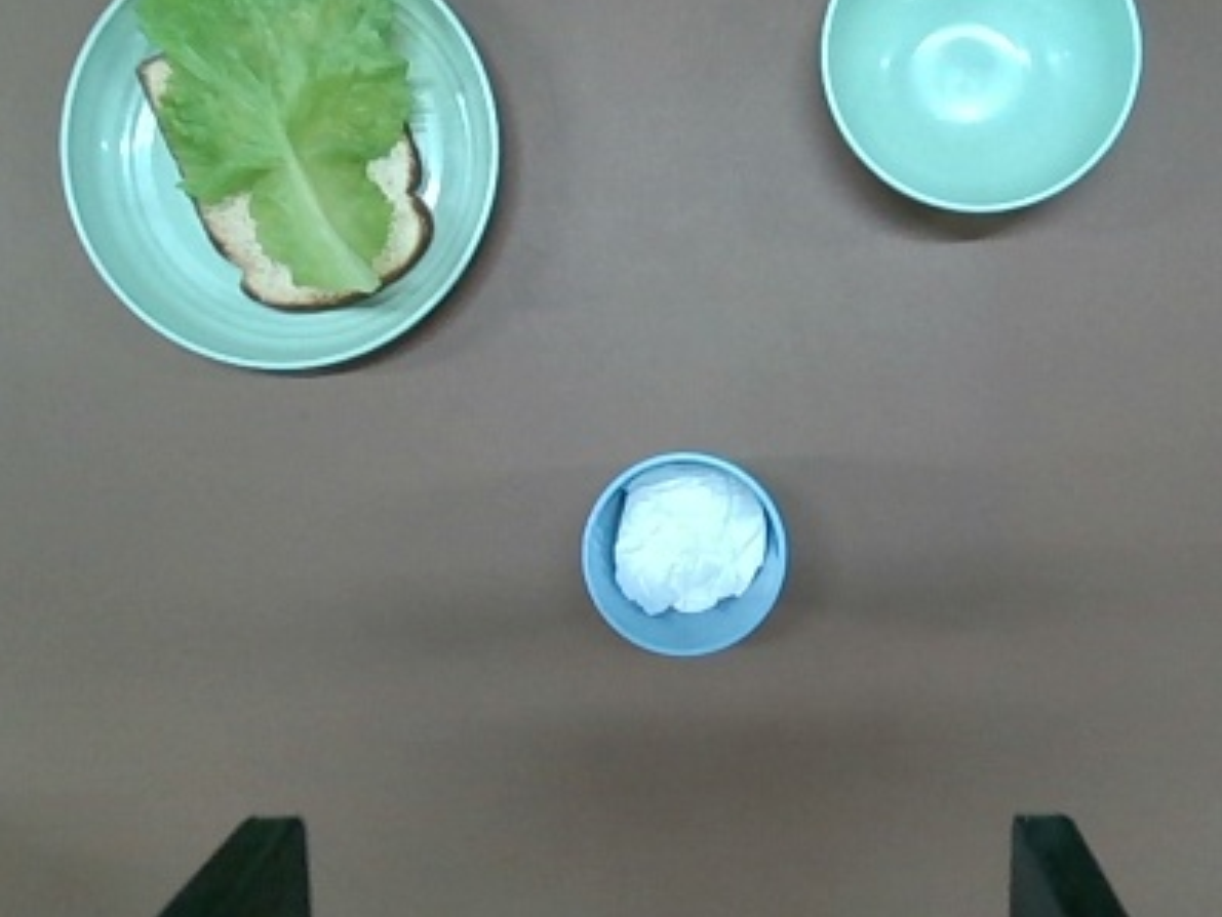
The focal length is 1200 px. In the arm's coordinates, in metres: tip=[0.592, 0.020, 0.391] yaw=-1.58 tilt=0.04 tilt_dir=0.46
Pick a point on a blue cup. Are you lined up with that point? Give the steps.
Blue cup: pixel (706, 632)
Going straight down, the gripper lands at: (730, 488)
Offset right in the image ≈ -0.011 m
Offset up in the image ≈ -0.061 m
Image right, in the arm's axes = (cos(yaw), sin(yaw)) = (cos(-1.58), sin(-1.58)) = (-0.009, -1.000)
Image up, in the arm's axes = (-sin(yaw), cos(yaw)) = (1.000, -0.009)
Move = offset right × image right + offset up × image up = -0.011 × (-0.009, -1.000) + (-0.061) × (1.000, -0.009) = (-0.061, 0.012) m
New position = tip + move = (0.592, 0.020) + (-0.061, 0.012) = (0.531, 0.032) m
Distance to move = √((-0.061)² + 0.012²) = 0.062 m
Lined up (within 0.02 m)? 0.062 ≥ 0.02, so no
